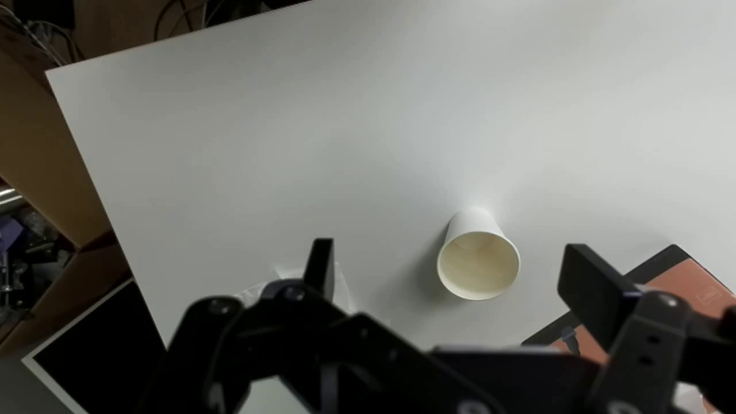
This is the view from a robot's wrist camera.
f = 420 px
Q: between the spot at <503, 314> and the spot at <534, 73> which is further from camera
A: Probably the spot at <503, 314>.
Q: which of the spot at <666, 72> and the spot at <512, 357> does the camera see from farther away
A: The spot at <666, 72>, by depth.
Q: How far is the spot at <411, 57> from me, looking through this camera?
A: Somewhere near 49.6 cm.
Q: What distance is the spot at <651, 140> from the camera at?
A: 48.6 cm, roughly.
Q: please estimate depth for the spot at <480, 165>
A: Maybe 52.9 cm.
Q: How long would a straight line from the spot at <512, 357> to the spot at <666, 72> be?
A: Looks like 50.0 cm.
